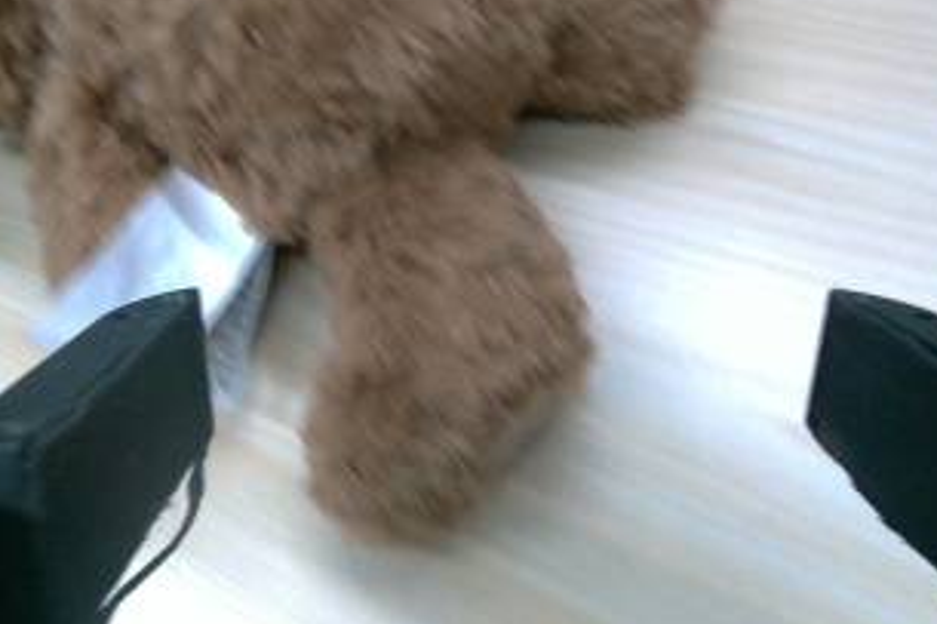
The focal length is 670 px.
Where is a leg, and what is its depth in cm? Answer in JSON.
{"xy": [453, 367], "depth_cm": 16.0}
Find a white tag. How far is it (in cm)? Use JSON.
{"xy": [182, 247], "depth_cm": 19.7}
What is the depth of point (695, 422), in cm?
19.6
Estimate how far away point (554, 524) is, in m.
0.188
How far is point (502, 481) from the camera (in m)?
0.195
